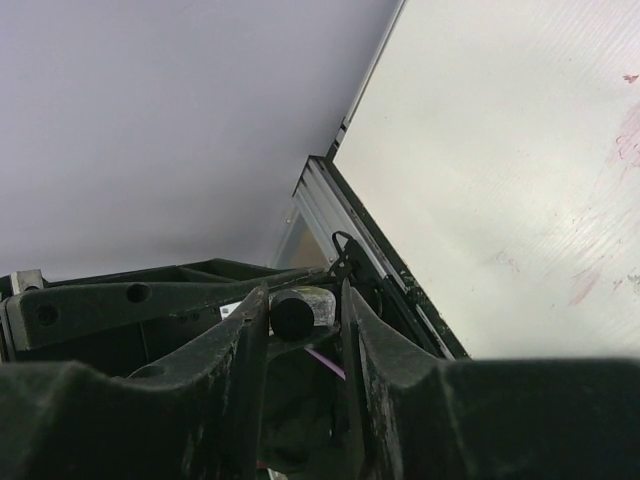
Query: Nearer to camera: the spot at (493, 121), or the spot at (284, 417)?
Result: spot at (493, 121)
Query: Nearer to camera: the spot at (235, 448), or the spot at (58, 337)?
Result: spot at (235, 448)
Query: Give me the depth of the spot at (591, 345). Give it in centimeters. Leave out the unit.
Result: 31.6
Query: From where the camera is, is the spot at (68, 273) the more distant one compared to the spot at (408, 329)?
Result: yes
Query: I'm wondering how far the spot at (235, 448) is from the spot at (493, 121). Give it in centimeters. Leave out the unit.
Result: 39.7
